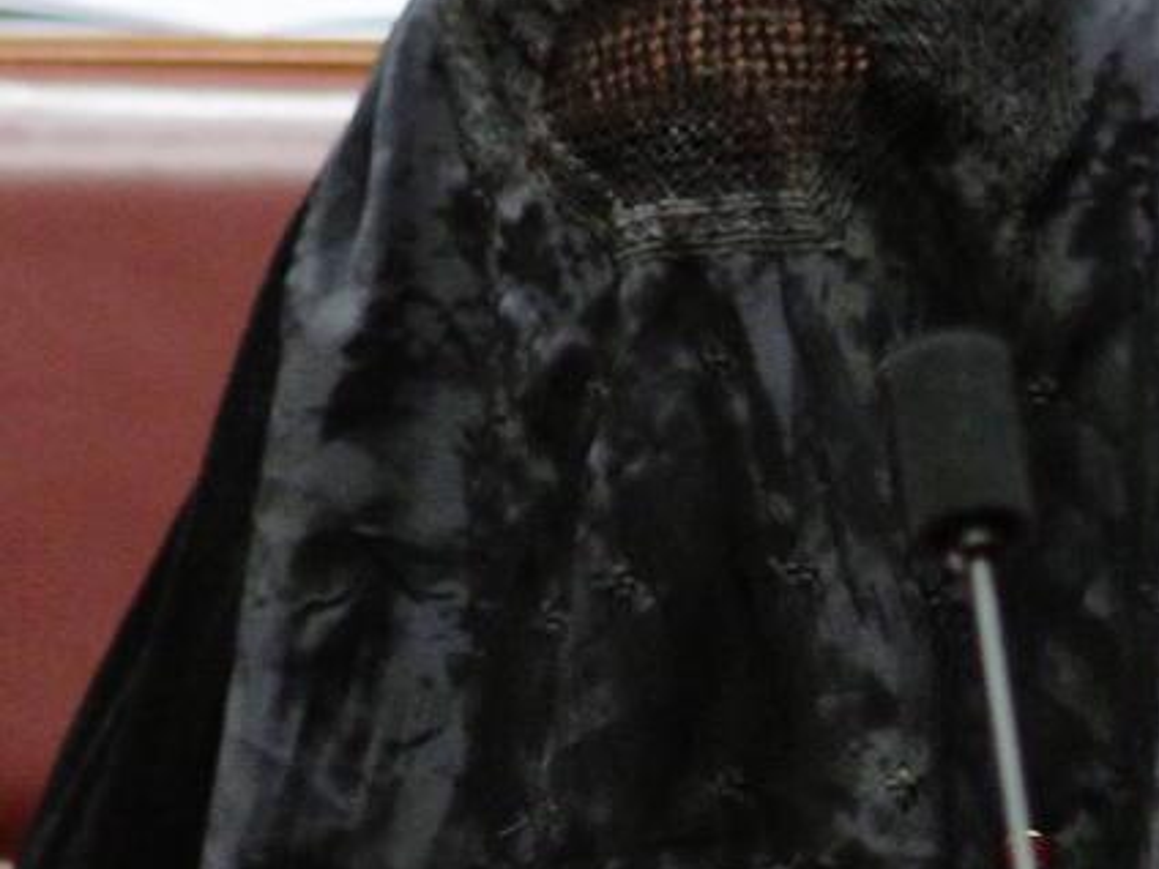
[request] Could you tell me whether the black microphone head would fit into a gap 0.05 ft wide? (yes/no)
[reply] no
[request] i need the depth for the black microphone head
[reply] roughly 5.8 ft
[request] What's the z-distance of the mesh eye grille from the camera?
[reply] roughly 8.1 ft
